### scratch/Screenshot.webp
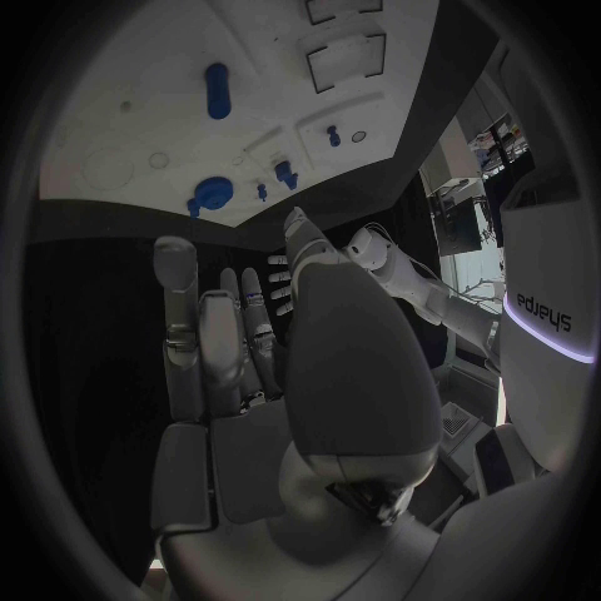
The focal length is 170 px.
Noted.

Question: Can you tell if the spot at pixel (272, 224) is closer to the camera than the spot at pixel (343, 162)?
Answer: no

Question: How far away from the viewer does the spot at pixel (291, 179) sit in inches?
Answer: 9.9

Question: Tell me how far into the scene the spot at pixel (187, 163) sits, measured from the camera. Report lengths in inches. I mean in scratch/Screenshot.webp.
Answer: 5.8

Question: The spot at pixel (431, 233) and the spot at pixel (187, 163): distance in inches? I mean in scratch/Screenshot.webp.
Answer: 73.2

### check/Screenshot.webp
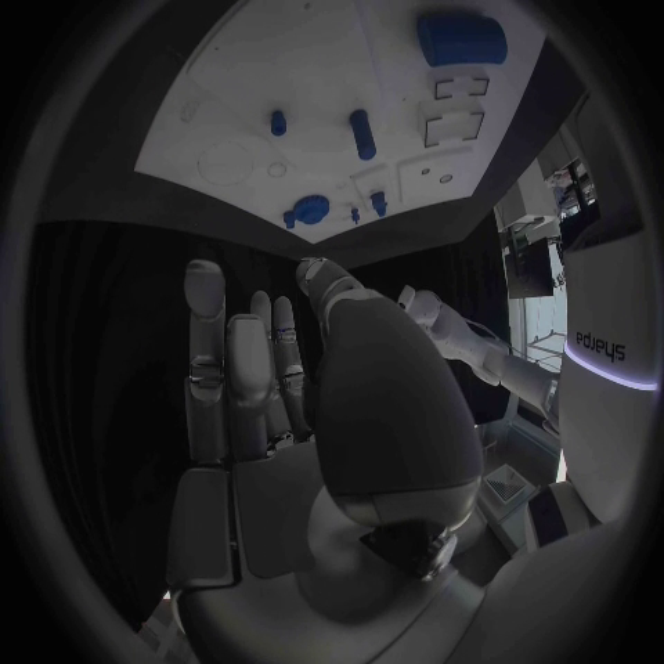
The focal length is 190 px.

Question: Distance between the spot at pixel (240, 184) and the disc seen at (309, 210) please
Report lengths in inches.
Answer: 4.4

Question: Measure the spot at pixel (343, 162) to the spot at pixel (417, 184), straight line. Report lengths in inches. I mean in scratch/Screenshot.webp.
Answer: 63.3

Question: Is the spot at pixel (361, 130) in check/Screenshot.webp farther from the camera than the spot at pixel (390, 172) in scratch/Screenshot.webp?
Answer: no

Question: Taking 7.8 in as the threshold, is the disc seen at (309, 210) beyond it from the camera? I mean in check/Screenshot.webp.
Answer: yes

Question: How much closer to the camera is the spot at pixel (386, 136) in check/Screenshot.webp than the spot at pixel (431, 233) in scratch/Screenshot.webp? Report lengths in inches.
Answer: 43.8

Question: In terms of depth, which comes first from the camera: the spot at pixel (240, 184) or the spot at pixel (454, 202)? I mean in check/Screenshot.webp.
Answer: spot at pixel (240, 184)

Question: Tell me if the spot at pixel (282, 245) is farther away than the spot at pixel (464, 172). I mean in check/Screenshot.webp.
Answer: yes

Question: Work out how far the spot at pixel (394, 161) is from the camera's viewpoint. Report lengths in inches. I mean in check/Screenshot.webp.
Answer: 7.9

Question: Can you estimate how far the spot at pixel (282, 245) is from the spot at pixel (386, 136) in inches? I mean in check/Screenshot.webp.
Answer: 12.2

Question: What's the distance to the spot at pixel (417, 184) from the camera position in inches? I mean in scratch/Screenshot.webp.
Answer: 48.5

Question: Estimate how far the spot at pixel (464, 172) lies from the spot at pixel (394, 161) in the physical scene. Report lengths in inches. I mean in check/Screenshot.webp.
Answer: 5.4

